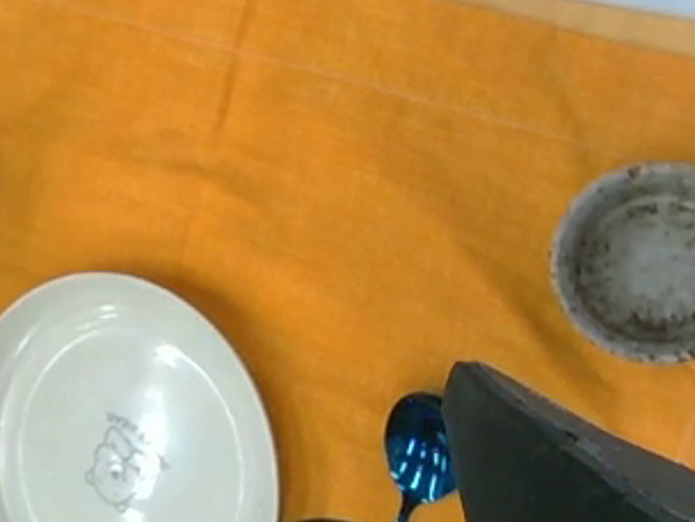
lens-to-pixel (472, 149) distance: 16in
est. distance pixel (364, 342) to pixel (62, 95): 9in
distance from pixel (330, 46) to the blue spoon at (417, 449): 7in
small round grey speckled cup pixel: (659, 259)
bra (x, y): No bra in this image
